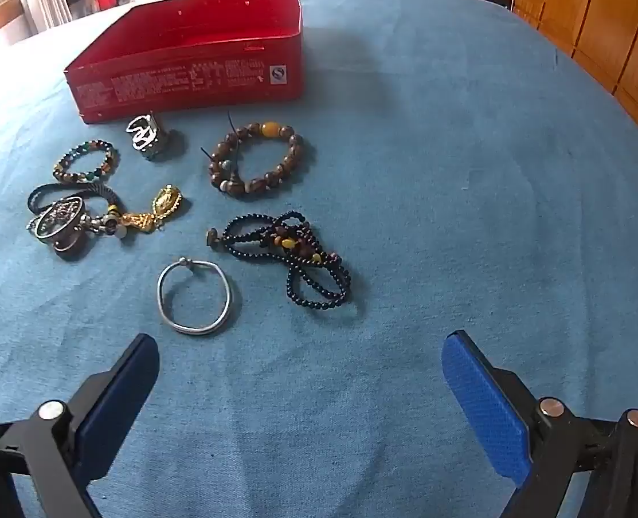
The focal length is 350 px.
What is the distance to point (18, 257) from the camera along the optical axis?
0.210 metres

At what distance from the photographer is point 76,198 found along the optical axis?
23.7 cm

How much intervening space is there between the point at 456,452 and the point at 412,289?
103 mm

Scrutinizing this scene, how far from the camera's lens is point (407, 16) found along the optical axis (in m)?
0.494

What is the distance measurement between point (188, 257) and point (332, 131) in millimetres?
164

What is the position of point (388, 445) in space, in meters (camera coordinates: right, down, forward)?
(0.037, 0.097, 0.162)

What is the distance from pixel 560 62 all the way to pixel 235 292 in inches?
26.78

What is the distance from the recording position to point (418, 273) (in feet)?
0.718

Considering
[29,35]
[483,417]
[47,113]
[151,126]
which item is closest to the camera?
[483,417]

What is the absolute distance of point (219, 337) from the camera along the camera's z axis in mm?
192

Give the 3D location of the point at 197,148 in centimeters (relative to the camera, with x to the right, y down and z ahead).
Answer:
(-10.3, -9.3, 27.8)

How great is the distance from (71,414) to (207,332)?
0.130m

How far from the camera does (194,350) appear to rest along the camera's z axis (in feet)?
0.612

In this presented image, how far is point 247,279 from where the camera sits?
0.213m

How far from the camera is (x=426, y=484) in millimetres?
150

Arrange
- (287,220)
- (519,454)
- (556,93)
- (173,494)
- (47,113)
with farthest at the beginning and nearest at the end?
(556,93)
(47,113)
(287,220)
(173,494)
(519,454)

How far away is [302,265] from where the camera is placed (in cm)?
21.6

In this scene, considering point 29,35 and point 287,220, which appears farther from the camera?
point 29,35

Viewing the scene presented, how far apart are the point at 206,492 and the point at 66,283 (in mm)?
167

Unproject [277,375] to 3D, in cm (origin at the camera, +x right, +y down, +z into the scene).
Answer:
(-2.2, 6.3, 18.3)

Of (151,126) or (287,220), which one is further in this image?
(151,126)

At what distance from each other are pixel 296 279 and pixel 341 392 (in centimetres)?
7.3

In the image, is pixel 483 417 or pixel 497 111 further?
pixel 497 111
